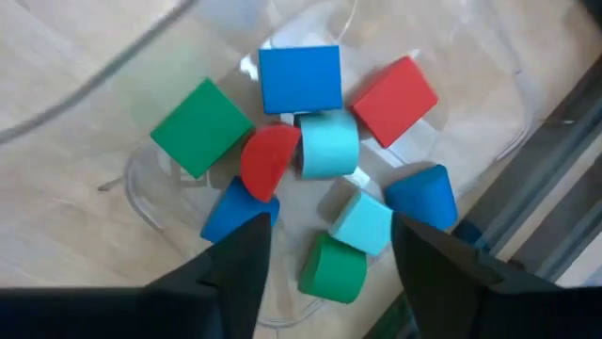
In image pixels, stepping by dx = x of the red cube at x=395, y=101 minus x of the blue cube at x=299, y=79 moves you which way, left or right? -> right
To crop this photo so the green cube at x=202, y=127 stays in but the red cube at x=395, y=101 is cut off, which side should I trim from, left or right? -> right
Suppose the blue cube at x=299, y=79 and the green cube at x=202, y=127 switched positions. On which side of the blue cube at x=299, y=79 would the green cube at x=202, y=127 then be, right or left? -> right
